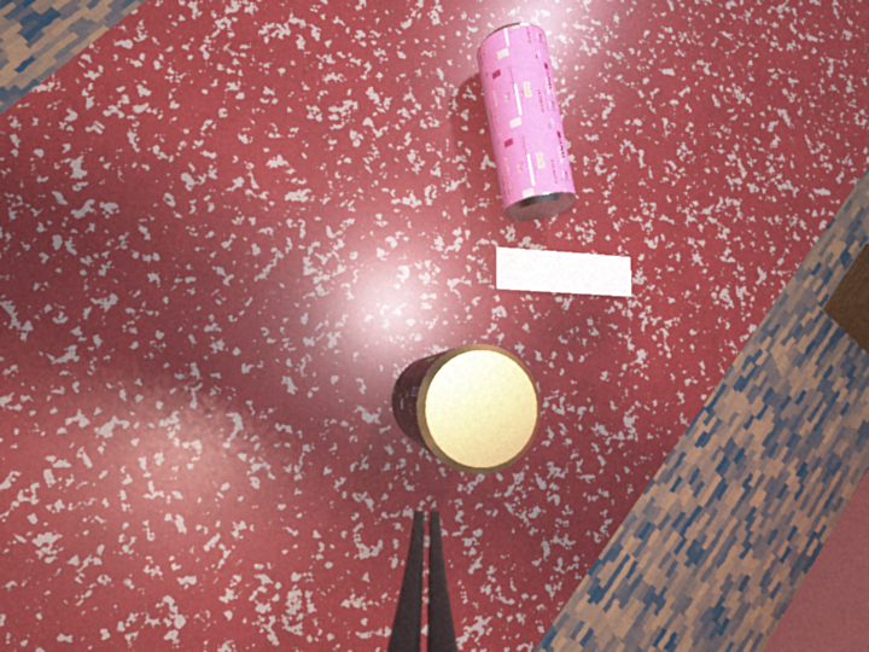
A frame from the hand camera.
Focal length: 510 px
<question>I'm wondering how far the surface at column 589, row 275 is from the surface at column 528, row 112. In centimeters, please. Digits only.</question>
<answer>13.4</answer>
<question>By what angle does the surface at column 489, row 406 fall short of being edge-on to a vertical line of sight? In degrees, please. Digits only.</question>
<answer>90</answer>
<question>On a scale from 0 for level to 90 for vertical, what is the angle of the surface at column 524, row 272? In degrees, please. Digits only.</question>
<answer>0</answer>
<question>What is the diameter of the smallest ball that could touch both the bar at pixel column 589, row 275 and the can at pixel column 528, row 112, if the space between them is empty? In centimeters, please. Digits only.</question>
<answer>2.2</answer>
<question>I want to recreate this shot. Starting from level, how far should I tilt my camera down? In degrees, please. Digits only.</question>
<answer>77</answer>
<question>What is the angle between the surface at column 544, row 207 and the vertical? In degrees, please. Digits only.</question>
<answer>0</answer>
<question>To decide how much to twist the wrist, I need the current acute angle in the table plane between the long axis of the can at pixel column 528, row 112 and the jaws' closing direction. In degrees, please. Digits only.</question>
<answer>79</answer>
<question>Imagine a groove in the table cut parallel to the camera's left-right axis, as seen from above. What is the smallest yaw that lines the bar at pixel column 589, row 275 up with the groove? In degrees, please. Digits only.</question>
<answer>1</answer>
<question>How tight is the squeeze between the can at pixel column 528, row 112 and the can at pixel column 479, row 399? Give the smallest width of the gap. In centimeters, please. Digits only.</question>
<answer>11.4</answer>
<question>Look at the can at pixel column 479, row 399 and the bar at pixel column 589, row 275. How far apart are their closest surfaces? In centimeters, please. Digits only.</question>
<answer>6.5</answer>
